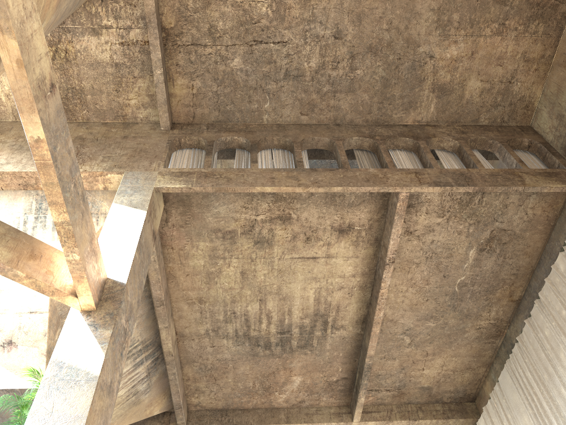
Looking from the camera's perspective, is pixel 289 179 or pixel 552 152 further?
pixel 552 152

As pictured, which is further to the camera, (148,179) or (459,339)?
(459,339)

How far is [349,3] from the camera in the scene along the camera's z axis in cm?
1006

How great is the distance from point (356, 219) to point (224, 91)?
3852 mm

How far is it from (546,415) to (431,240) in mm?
4401

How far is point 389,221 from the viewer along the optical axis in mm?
9739

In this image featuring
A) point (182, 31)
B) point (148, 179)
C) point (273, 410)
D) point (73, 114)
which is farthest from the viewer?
point (273, 410)

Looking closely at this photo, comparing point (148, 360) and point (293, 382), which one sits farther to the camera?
point (293, 382)

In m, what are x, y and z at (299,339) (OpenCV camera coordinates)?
(0.41, 3.08, 11.84)

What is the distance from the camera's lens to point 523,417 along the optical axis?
35.4 feet

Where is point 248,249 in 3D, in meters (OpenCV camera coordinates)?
(-0.72, 0.76, 10.31)

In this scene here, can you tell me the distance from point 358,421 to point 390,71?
8.82 metres

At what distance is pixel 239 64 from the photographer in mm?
10550

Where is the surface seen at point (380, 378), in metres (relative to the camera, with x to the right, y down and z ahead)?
(2.60, 4.40, 12.81)

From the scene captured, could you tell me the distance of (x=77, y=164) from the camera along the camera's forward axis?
5770 mm

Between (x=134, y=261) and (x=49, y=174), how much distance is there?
226cm

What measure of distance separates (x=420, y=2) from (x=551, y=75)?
329cm

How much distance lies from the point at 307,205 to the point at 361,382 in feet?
16.9

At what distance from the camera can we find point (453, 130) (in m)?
11.2

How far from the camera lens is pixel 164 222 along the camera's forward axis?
9850mm

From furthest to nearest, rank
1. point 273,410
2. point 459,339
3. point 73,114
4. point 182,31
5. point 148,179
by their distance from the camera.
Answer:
point 273,410 → point 459,339 → point 73,114 → point 182,31 → point 148,179

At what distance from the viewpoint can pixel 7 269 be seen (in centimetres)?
573

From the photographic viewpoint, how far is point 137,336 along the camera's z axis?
10909 mm
